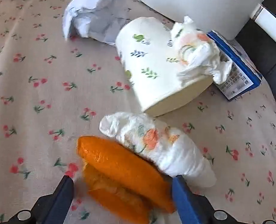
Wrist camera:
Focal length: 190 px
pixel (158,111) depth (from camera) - 15.5 centimetres
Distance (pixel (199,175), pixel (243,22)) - 26.6 centimetres
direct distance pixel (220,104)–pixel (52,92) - 17.3 centimetres
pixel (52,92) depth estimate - 14.8 centimetres
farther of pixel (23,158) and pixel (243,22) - pixel (243,22)
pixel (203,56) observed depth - 11.5 centimetres
